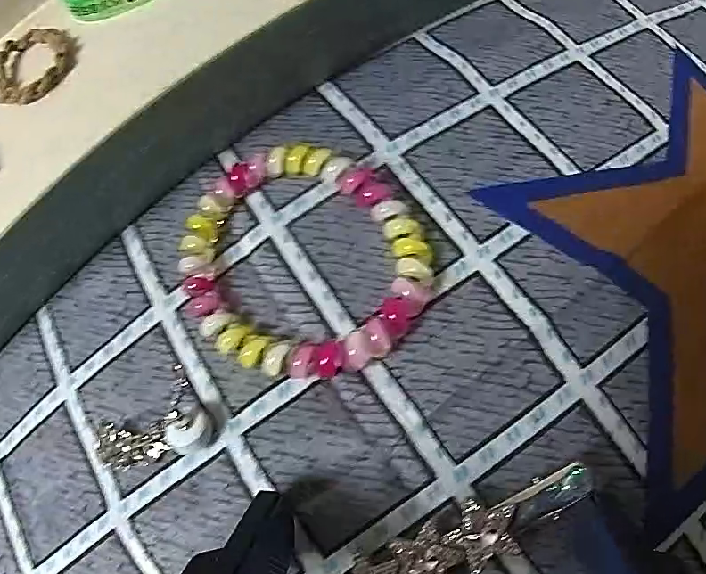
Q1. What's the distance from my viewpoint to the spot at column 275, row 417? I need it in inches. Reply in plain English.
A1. From the lens, the spot at column 275, row 417 is about 5.2 inches away.

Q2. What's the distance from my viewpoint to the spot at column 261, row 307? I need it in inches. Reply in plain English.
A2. From the lens, the spot at column 261, row 307 is about 5.7 inches away.

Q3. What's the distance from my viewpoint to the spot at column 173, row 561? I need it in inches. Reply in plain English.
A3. From the lens, the spot at column 173, row 561 is about 4.8 inches away.

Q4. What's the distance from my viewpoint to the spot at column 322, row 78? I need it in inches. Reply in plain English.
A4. From the lens, the spot at column 322, row 78 is about 6.9 inches away.

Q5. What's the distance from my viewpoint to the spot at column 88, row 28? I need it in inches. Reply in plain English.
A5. From the lens, the spot at column 88, row 28 is about 8.6 inches away.

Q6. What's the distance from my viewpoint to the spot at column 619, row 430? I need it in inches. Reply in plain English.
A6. From the lens, the spot at column 619, row 430 is about 4.6 inches away.

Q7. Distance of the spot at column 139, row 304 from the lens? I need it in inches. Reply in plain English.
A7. The distance from the camera to the spot at column 139, row 304 comes out to 6.0 inches.

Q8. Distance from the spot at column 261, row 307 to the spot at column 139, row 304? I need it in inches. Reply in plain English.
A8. The estimated distance from the spot at column 261, row 307 to the spot at column 139, row 304 is 1.5 inches.

